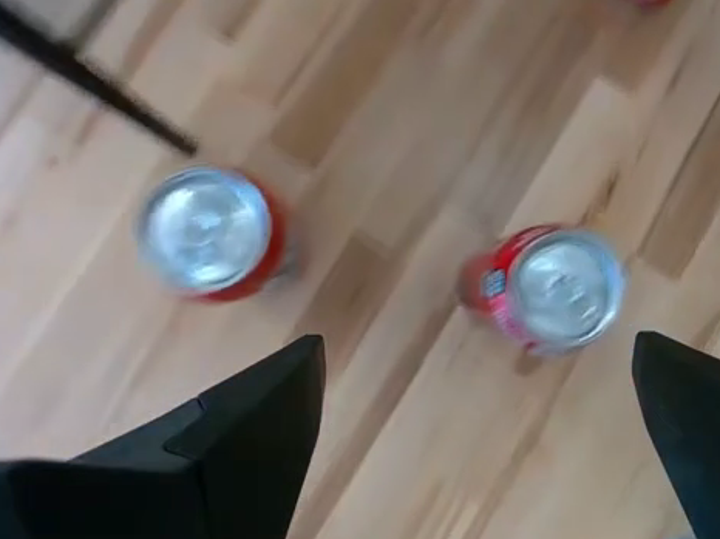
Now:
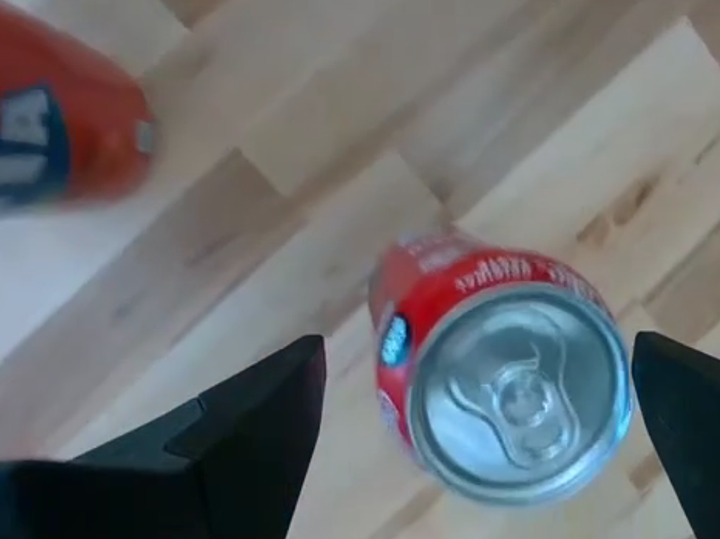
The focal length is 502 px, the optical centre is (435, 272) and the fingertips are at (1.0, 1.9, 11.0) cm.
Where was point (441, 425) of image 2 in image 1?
[531, 320]
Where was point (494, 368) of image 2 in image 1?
[548, 285]
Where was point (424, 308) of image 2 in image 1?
[504, 262]
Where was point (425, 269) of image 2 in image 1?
[495, 251]
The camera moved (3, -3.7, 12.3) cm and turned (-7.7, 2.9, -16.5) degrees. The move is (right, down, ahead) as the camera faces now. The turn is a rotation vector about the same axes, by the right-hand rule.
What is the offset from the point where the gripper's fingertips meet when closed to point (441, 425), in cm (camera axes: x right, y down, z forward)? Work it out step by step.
Match in image 1: (531, 320)
Lens distortion: small
Corrected for the turn = (531, 320) rotated by (7.7, -2.9, 16.5) degrees = (497, 274)
Shift in y = 274 - 425 = -151 px
Pixels from centre = 274 - 272 = 2 px
Depth = (focal length · move down - pixels from centre · move ahead) / shift = (502 · (-3.7) - 2 · 12.3) / (-151) = (-1857.4 - 24.6) / (-151) = -1882 / (-151) = 12.5 cm
Right of the camera = (x - centre x) · depth / focal length = (441 - 435) · 12.5 / 502 = 0.1 cm
Down from the camera = (y - centre y) · depth / focal length = (425 - 272) · 12.5 / 502 = 3.8 cm
Offset = (right, down, depth) - fingertips = (0.1, 3.8, 12.5) - (1.0, 1.9, 11.0) = (-0.9, 1.9, 1.5) cm
If I closed now, would that point be between the fingertips? no
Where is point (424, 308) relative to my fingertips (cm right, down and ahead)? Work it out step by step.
Match in image 1: (504, 262)
Lens distortion: small
Corrected for the turn = (504, 262) rotated by (7.7, -2.9, 16.5) degrees = (489, 212)
Shift in y = 212 - 308 = -96 px
Pixels from centre = 212 - 272 = -60 px
Depth = (focal length · move down - pixels from centre · move ahead) / shift = (502 · (-3.7) - (-60) · 12.3) / (-96) = (-1857.4 - (-738)) / (-96) = -1119.4 / (-96) = 11.7 cm
Right of the camera = (x - centre x) · depth / focal length = (424 - 435) · 11.7 / 502 = -0.3 cm
Down from the camera = (y - centre y) · depth / focal length = (308 - 272) · 11.7 / 502 = 0.8 cm
Offset = (right, down, depth) - fingertips = (-0.3, 0.8, 11.7) - (1.0, 1.9, 11.0) = (-1.3, -1.1, 0.7) cm
If I closed now, would that point be between the fingertips? maybe
